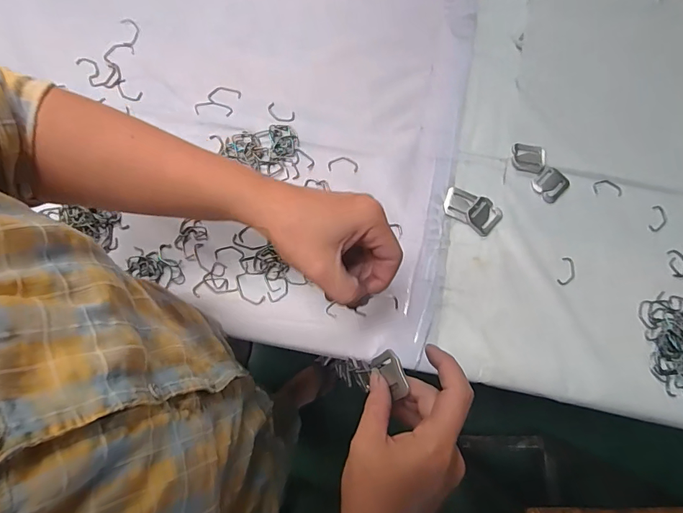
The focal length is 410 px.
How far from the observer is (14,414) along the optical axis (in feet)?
0.578

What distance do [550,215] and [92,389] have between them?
1.548 feet

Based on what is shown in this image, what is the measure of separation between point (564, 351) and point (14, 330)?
1.518ft

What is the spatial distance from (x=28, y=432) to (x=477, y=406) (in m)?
1.095

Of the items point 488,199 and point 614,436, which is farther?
point 614,436

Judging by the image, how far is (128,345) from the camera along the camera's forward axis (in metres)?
0.229

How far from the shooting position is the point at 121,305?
0.252m

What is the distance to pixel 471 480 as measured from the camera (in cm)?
107.5

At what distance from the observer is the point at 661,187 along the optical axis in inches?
19.17

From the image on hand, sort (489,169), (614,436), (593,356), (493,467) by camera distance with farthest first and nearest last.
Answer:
(493,467)
(614,436)
(489,169)
(593,356)

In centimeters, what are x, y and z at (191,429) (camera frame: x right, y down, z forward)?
(-9.5, 11.0, 26.1)

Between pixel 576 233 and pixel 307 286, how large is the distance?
0.314 m

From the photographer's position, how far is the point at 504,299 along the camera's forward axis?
0.450 metres

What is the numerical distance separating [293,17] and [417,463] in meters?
0.531

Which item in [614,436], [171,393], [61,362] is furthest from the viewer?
[614,436]

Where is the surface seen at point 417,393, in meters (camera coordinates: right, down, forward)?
(0.053, 0.095, 0.284)

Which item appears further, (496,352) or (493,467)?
(493,467)

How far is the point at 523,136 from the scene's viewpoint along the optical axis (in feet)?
1.635

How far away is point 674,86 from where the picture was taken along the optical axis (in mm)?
520

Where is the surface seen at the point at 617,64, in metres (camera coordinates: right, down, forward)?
(0.354, -0.246, 0.528)

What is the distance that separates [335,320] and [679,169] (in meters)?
0.448

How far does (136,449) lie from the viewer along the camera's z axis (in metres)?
0.216
